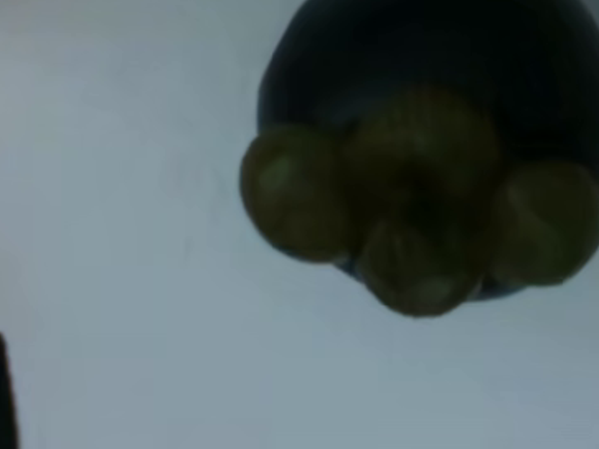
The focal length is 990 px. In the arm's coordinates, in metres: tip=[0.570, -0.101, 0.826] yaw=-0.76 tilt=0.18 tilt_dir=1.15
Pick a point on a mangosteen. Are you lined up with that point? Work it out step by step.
Mangosteen: at (438, 122)
Going straight down, the gripper lands at: (418, 290)
Offset right in the image ≈ 0.003 m
Offset up in the image ≈ 0.025 m
Image right, in the arm's axes = (cos(yaw), sin(yaw)) = (cos(-0.76), sin(-0.76)) = (0.725, -0.689)
Image up, in the arm's axes = (-sin(yaw), cos(yaw)) = (0.689, 0.725)
Move = offset right × image right + offset up × image up = 0.003 × (0.725, -0.689) + 0.025 × (0.689, 0.725) = (0.019, 0.016) m
Goal = tip + move = (0.570, -0.101) + (0.019, 0.016) = (0.589, -0.085) m
Distance to move = √(0.019² + 0.016²) = 0.025 m
Lined up (within 0.02 m)? 0.025 ≥ 0.02, so no
